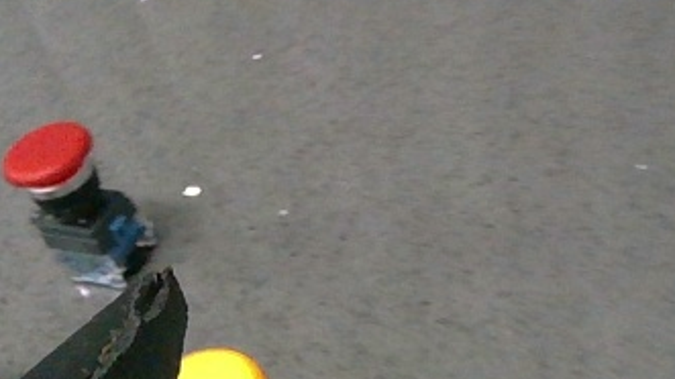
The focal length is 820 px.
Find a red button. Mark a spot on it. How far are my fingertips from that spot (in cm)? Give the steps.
Where the fingertips would meet: at (484, 291), depth ≈ 10.0 cm
Red button: at (45, 159), depth ≈ 34.5 cm
Forward = object depth - fingertip depth = 34.5 - 10.0 = 24.5 cm
Right of the fingertips ≈ -16.8 cm
Down from the fingertips ≈ -0.1 cm
Distance = √(forward² + right² + down²) = √(24.5² + (-16.8)² + (-0.1)²) = 29.7 cm
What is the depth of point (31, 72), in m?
0.56
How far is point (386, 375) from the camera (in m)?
0.33
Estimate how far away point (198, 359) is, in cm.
25.3
